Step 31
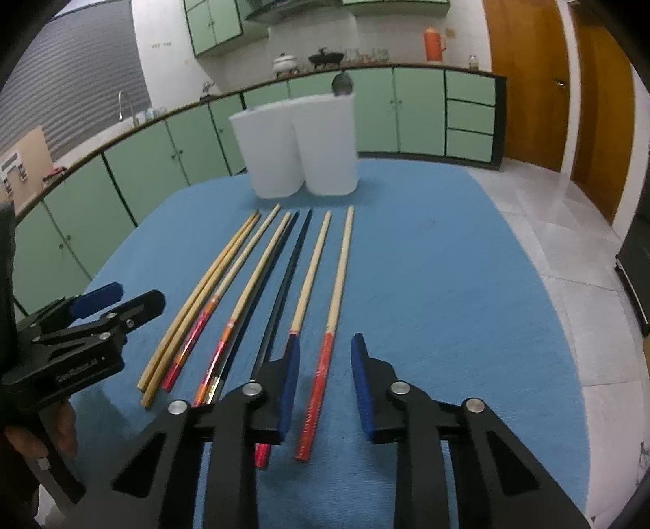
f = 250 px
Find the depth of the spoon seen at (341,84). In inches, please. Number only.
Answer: 9
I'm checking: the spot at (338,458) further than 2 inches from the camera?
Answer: yes
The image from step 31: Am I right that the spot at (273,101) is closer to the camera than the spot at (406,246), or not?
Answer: no
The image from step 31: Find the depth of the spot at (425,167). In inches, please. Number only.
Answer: 13
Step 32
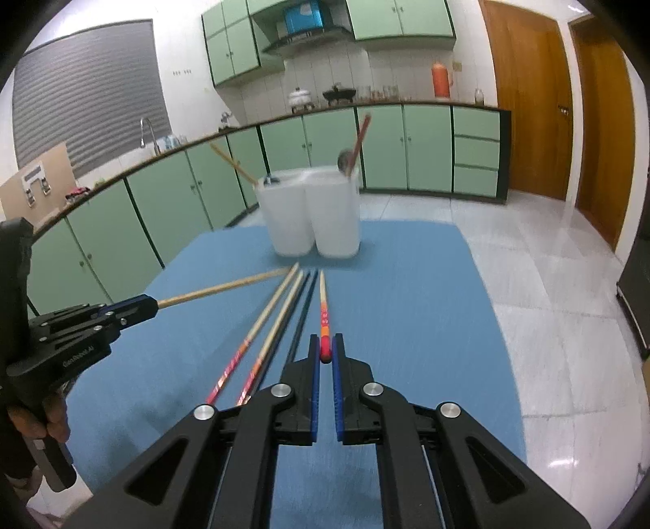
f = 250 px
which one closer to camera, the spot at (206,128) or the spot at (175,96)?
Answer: spot at (175,96)
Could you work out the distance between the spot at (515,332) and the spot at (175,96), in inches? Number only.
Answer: 116
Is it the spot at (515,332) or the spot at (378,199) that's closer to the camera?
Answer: spot at (515,332)
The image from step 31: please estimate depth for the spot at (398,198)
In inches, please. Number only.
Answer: 11
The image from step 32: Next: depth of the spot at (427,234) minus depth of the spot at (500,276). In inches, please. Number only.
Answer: -23
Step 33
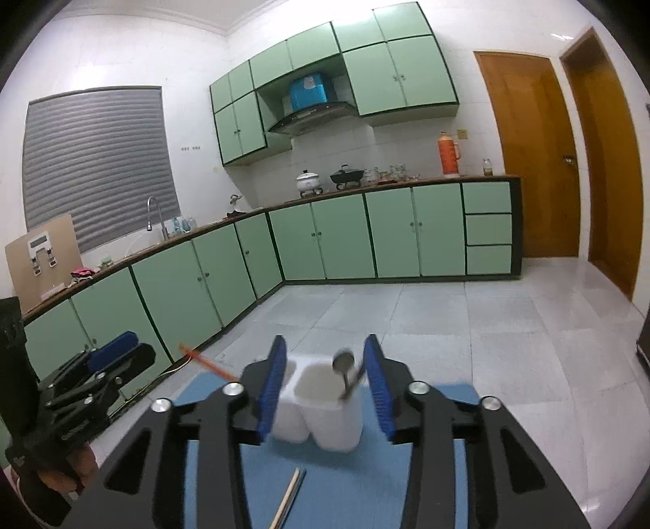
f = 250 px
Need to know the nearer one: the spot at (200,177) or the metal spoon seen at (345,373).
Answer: metal spoon seen at (345,373)
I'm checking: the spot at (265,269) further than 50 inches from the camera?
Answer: yes
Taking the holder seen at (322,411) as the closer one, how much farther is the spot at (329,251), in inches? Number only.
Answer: 74
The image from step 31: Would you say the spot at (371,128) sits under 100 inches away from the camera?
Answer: yes
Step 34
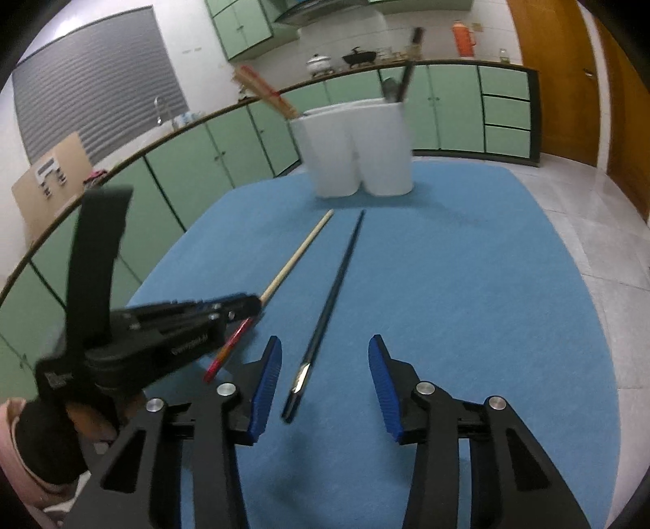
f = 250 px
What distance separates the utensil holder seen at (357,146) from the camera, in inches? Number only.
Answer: 11
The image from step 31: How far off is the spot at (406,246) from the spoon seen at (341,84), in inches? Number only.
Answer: 8
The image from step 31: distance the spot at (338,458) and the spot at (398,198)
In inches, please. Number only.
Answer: 10
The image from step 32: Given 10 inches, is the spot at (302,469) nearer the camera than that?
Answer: yes
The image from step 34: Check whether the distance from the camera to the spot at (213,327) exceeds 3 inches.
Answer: yes
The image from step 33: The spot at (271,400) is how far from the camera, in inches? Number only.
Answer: 3
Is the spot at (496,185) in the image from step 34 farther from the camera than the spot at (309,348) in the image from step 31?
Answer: yes
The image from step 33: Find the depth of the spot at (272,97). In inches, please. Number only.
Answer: 82
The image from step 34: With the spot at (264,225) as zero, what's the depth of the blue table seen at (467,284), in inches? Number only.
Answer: -6
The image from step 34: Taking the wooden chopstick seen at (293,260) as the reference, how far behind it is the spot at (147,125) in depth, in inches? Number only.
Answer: 42
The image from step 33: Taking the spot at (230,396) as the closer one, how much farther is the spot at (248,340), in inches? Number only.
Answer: 61
